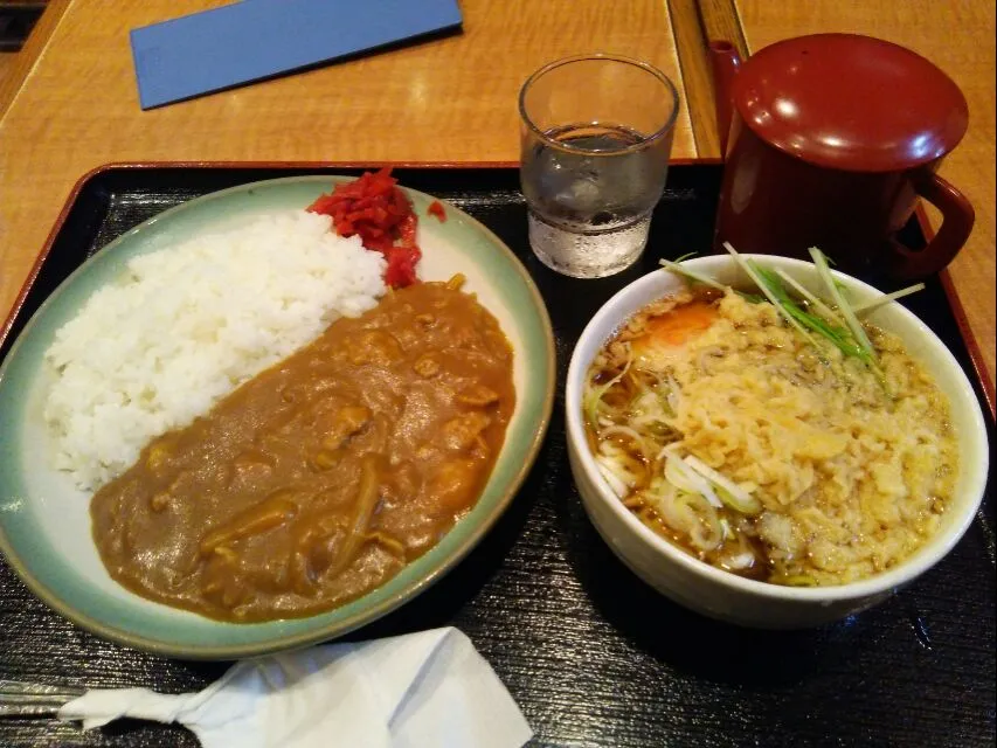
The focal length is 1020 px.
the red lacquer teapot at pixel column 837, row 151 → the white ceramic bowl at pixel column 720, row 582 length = 20 centimetres
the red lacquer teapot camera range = 44 centimetres
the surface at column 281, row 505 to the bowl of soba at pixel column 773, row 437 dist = 21 centimetres
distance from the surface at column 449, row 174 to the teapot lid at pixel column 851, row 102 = 22 centimetres
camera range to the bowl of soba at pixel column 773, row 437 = 39 centimetres
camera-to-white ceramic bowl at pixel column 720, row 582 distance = 36 centimetres
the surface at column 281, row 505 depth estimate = 44 centimetres
